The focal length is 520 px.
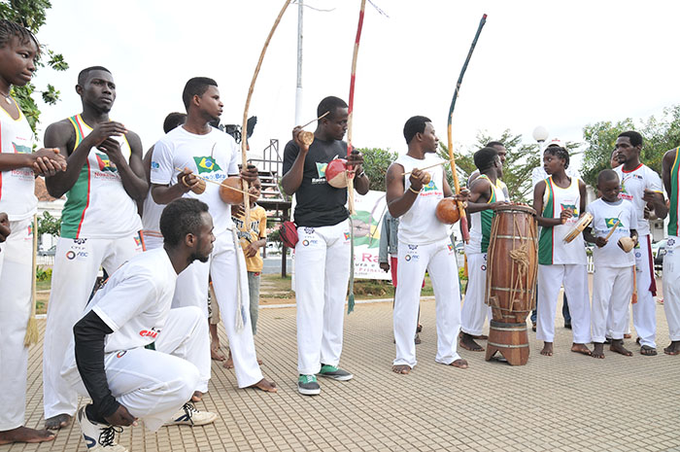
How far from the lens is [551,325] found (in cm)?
548

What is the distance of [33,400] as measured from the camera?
383 cm

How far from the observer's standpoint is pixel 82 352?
2.52 m

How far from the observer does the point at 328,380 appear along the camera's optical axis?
4449 mm

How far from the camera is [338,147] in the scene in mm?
4633

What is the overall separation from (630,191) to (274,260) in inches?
1070

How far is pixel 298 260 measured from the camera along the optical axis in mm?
4324

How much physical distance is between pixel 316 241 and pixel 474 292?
2602 millimetres

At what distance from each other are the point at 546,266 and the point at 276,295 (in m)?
7.66

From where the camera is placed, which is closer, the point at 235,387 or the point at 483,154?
the point at 235,387

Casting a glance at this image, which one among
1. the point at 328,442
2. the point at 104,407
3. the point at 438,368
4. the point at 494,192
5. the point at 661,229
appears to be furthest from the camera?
the point at 661,229

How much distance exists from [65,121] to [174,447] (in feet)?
7.17

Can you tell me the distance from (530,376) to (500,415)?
121cm

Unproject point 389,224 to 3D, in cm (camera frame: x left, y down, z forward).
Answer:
(-69, -3, 738)

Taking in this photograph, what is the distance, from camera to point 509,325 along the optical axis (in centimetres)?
504

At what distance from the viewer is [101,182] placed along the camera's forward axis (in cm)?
351

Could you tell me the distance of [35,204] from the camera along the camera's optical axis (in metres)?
3.22

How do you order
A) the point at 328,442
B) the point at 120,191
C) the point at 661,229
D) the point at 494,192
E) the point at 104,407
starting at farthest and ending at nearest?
1. the point at 661,229
2. the point at 494,192
3. the point at 120,191
4. the point at 328,442
5. the point at 104,407

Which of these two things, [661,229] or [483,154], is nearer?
[483,154]

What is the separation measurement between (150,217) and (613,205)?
4854 millimetres

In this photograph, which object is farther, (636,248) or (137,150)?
(636,248)

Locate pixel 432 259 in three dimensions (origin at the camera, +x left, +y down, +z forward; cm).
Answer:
(-88, 31, 494)

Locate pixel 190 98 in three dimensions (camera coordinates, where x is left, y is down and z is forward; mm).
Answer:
(1134, -968, 3965)
